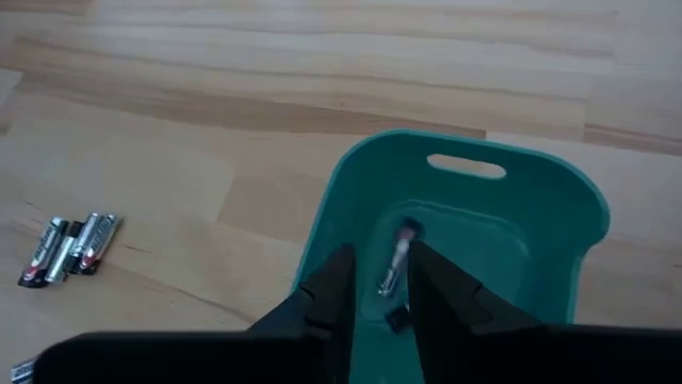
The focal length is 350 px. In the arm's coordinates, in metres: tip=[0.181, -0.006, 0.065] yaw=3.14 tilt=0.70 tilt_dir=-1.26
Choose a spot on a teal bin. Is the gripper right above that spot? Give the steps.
Teal bin: pixel (585, 218)
Going straight down, the gripper lands at: (402, 272)
Offset right in the picture ≈ 0.072 m
Offset up in the picture ≈ 0.015 m
Picture right, in the arm's axes = (cos(yaw), sin(yaw)) = (cos(3.14), sin(3.14)) = (-1.000, 0.002)
Picture up, in the arm's axes = (-sin(yaw), cos(yaw)) = (-0.002, -1.000)
Move = offset right × picture right + offset up × picture up = 0.072 × (-1.000, 0.002) + 0.015 × (-0.002, -1.000) = (-0.072, -0.015) m
New position = tip + move = (0.181, -0.006) + (-0.072, -0.015) = (0.109, -0.021) m
Length of the move = √((-0.072)² + (-0.015)²) = 0.074 m
Lined up (within 0.02 m)? 0.074 ≥ 0.02, so no
